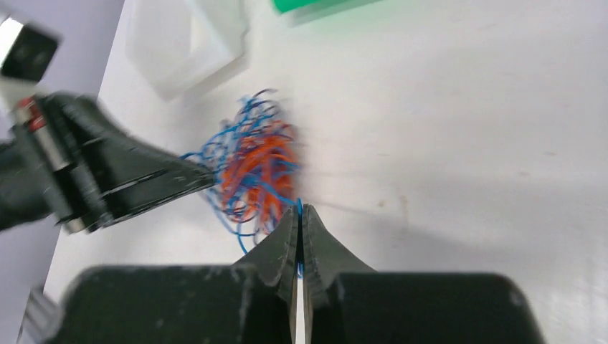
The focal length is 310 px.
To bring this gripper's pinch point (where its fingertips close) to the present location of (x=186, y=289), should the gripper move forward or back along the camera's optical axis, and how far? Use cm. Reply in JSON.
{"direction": "back", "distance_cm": 11.8}

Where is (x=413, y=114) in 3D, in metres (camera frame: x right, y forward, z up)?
(0.080, 0.218, 0.041)

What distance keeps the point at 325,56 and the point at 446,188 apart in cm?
15.8

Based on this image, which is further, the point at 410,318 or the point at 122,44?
the point at 122,44

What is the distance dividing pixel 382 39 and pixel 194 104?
0.24 meters

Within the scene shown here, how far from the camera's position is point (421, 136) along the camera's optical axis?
21.2 cm

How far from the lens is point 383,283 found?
3.1 cm

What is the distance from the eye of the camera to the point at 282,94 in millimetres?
298

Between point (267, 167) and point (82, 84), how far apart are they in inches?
21.97

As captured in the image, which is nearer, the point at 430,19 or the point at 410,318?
the point at 410,318

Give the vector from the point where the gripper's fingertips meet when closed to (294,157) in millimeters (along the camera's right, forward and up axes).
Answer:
(-4, 123, 30)

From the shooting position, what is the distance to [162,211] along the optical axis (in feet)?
1.23

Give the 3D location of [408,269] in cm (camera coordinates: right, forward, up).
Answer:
(7.0, 19.7, -6.3)

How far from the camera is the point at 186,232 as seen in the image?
0.34m

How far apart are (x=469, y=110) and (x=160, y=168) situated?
0.747 ft

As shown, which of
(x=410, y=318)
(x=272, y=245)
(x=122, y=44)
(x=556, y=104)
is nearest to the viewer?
(x=410, y=318)

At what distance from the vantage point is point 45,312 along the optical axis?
52.7 centimetres

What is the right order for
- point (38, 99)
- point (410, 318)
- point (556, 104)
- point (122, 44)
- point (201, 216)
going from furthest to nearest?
point (122, 44) > point (201, 216) > point (38, 99) > point (556, 104) > point (410, 318)

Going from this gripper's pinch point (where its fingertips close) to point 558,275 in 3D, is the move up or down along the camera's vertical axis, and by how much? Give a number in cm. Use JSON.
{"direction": "down", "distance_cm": 3.6}

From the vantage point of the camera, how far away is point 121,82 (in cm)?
53.1

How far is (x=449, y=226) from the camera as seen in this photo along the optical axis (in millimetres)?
189

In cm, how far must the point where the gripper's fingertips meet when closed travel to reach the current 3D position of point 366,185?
9.3

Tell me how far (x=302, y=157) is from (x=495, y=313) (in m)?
0.24

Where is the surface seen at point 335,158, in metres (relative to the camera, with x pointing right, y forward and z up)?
(0.028, 0.249, 0.011)

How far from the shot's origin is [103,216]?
22.6 cm

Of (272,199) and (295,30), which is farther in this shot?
(295,30)

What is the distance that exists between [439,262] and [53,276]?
631mm
